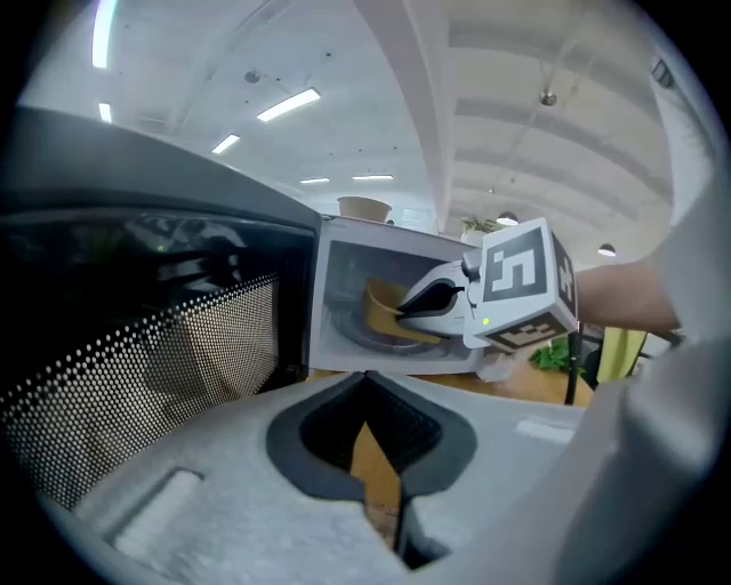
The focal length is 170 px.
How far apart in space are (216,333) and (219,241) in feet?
0.192

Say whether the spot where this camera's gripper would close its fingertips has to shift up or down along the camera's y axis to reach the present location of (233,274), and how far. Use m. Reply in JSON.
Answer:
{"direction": "up", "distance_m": 0.062}

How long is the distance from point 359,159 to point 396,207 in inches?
70.88

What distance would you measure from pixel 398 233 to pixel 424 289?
0.084 m

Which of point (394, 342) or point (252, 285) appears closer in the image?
point (252, 285)

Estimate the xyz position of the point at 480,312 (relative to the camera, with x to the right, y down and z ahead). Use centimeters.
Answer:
(9.1, 2.0, 12.0)

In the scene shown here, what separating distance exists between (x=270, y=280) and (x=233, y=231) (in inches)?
2.94

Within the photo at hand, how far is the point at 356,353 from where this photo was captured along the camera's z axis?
291 mm

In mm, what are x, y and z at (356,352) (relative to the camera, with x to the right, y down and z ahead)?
(-13, 115, 293)

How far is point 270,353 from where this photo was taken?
163mm

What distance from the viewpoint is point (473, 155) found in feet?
9.294

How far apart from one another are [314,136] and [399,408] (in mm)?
4976

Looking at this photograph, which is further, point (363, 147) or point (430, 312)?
point (363, 147)

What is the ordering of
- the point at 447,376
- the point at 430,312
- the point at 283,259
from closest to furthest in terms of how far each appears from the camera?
the point at 283,259, the point at 430,312, the point at 447,376

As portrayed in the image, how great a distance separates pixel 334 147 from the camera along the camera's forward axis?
12.222 ft

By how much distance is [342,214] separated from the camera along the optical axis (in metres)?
0.333

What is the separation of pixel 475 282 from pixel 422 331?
0.091m

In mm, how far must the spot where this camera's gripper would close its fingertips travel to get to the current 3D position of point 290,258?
127

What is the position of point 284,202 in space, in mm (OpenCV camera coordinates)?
(-58, -62, 113)

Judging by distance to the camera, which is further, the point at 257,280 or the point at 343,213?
the point at 343,213

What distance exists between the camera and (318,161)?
443.7cm

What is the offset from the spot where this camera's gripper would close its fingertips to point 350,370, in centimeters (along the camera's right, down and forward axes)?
(-3.3, 9.5, 17.8)

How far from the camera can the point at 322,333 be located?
27.2cm

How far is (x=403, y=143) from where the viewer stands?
10.637ft

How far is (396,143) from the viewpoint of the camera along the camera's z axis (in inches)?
129.29

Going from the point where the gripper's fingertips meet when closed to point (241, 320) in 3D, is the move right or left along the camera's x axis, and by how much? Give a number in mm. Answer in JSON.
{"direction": "left", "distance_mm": 101}

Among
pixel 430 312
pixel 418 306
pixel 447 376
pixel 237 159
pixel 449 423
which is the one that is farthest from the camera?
pixel 237 159
